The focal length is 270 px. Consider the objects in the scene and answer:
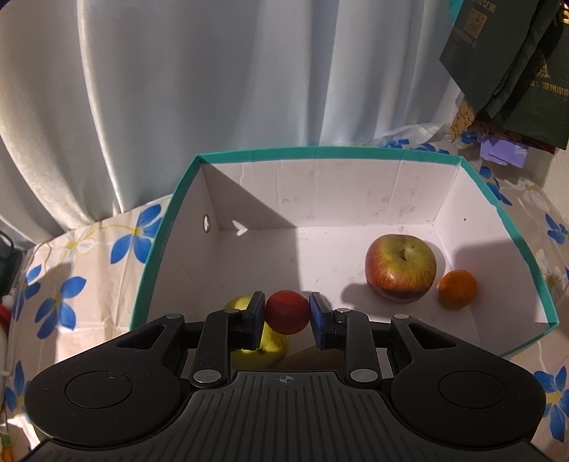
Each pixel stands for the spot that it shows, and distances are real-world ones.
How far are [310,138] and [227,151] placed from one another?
23.7 centimetres

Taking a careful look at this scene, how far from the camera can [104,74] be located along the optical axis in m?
0.204

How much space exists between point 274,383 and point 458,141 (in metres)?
0.632

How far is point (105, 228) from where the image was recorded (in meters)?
0.336

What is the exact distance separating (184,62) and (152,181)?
176 millimetres

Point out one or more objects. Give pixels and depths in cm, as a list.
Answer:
- large red-green apple (401, 272): 21.3 cm
- small orange (457, 289): 21.7 cm
- small red fruit (287, 312): 13.0 cm
- yellow-green apple (270, 347): 17.7 cm
- teal box (356, 152): 24.8 cm

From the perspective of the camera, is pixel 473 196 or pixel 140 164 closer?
pixel 473 196

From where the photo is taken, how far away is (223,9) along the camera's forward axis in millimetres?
230

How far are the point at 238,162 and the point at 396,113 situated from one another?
36.7 cm

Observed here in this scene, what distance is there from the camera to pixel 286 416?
0.161 feet

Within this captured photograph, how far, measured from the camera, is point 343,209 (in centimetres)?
30.2

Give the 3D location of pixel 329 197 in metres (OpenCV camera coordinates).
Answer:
(0.050, -0.042, 0.289)

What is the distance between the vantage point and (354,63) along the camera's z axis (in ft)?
1.124

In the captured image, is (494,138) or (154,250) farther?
(494,138)

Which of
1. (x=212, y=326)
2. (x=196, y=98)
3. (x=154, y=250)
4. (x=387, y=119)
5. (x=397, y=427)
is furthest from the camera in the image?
(x=387, y=119)

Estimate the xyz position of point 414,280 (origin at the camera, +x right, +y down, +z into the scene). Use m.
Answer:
(0.113, 0.040, 0.211)

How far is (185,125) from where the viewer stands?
1.060ft

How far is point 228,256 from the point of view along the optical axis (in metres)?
0.295
